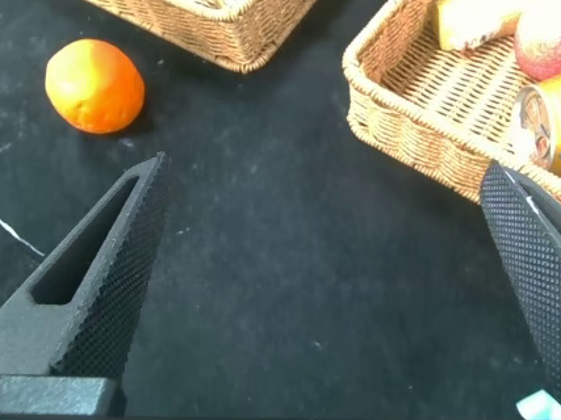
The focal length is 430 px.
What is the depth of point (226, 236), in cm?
32.0
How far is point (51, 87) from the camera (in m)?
0.329
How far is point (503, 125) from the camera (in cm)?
31.4
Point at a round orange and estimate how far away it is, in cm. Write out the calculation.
Pixel: (93, 79)
Edge pixels: (64, 117), (125, 56)
Size in the image = √((125 − 64)² + (117 − 56)²) = 86 px
Physical size ≈ 6.9 cm
Depth = focal length × physical size ÷ size in the image = 430 × 6.9 ÷ 86 = 34.5 cm
